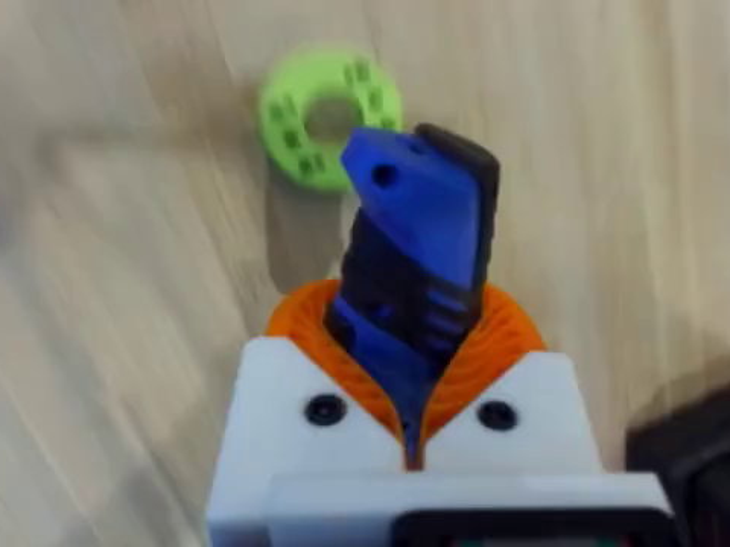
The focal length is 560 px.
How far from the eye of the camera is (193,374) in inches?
15.11

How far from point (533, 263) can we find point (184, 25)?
11.30 inches

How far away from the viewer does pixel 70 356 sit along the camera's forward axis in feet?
1.187

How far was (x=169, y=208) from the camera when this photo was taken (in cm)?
35.0

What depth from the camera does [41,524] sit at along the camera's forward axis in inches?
15.43

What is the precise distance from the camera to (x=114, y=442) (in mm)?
386

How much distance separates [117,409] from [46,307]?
81mm

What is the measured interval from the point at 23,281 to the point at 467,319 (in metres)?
0.298

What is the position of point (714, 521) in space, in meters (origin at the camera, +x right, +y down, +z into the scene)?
(0.276, 0.197, 0.424)

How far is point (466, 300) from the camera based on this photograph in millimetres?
153

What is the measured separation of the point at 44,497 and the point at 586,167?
17.49 inches

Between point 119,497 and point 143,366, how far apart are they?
0.330 feet

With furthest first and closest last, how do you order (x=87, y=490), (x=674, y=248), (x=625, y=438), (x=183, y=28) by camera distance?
(x=625, y=438) > (x=674, y=248) > (x=87, y=490) > (x=183, y=28)

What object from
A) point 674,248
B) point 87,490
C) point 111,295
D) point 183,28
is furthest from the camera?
point 674,248

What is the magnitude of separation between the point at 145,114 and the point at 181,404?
0.191m

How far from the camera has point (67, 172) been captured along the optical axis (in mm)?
332

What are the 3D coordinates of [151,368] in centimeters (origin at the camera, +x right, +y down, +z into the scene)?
(-13.9, 6.2, 37.6)

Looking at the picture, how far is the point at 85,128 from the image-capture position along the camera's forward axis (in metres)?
0.329

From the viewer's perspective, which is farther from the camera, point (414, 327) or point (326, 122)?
point (326, 122)

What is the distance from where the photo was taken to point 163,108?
1.100ft

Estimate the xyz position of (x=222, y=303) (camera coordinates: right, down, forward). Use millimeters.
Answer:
(-93, 19, 374)

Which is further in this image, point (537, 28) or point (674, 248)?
point (674, 248)

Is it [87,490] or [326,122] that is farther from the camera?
[87,490]
